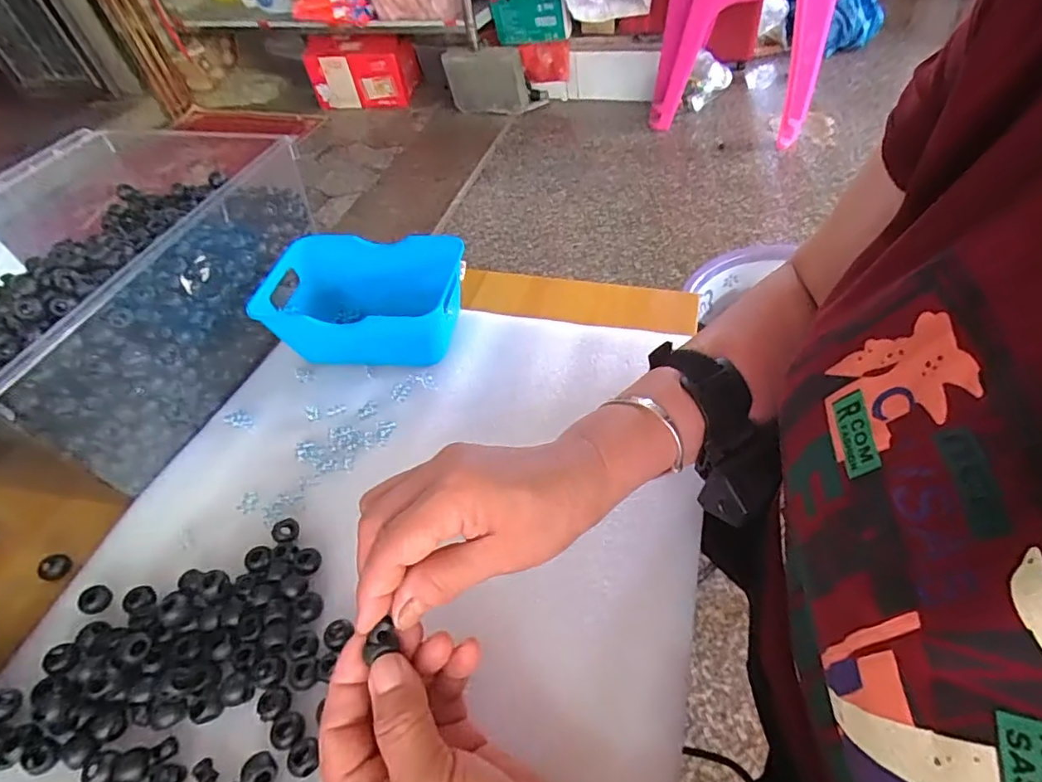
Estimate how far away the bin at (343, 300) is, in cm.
46.9
